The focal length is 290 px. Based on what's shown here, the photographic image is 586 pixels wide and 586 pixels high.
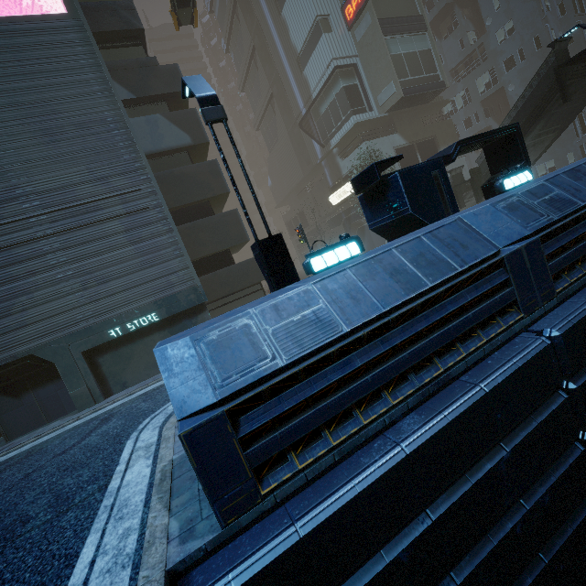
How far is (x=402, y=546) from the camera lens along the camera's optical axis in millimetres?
3449

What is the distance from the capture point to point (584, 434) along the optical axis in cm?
490

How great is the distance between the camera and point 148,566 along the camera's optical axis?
3041 mm

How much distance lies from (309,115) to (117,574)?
125 feet

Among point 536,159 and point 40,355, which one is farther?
point 536,159

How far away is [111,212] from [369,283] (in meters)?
12.2

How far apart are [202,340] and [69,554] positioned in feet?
10.6

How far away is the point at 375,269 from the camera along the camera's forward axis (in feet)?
15.0

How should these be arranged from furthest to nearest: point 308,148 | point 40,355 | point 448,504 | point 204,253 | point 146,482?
point 308,148, point 204,253, point 40,355, point 146,482, point 448,504

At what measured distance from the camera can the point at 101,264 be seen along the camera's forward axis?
476 inches

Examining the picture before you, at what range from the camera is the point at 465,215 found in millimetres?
5832

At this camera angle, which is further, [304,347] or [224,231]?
[224,231]

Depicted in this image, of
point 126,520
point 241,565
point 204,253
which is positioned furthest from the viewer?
point 204,253

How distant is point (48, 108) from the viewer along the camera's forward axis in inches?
460

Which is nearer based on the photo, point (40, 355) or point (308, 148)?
point (40, 355)

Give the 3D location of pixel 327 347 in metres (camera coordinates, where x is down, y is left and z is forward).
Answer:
(0.71, -0.45, 3.82)

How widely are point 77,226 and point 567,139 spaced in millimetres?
43201

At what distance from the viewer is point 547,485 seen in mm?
4398

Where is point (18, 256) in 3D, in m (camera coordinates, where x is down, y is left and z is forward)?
(-1.38, 10.43, 11.15)

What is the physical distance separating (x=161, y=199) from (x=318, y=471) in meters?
12.8

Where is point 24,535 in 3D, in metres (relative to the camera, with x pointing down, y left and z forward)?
(3.79, 4.21, 4.59)

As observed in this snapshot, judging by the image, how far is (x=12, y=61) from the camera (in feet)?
37.2

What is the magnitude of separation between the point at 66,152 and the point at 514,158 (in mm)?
16581
